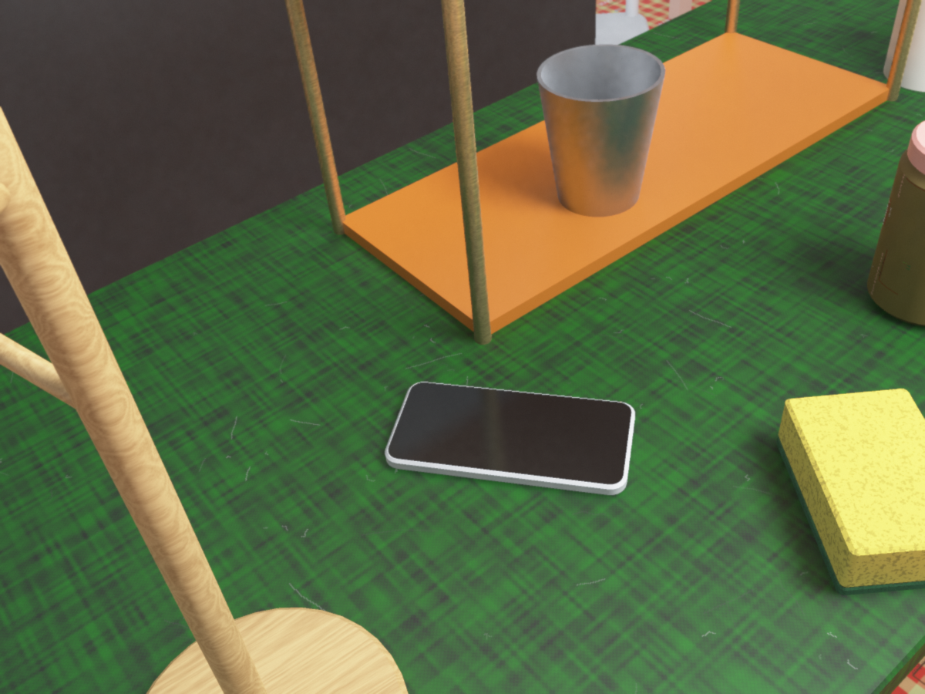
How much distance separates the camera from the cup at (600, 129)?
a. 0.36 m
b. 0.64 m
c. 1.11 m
b. 0.64 m
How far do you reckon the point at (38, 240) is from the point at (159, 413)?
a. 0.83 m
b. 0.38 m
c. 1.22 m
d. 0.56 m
b. 0.38 m
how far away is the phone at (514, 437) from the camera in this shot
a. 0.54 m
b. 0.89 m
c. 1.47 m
a. 0.54 m
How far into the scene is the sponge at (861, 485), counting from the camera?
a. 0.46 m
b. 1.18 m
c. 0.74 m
a. 0.46 m
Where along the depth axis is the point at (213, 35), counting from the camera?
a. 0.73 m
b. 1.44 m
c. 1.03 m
c. 1.03 m
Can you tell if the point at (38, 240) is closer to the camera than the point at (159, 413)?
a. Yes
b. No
a. Yes
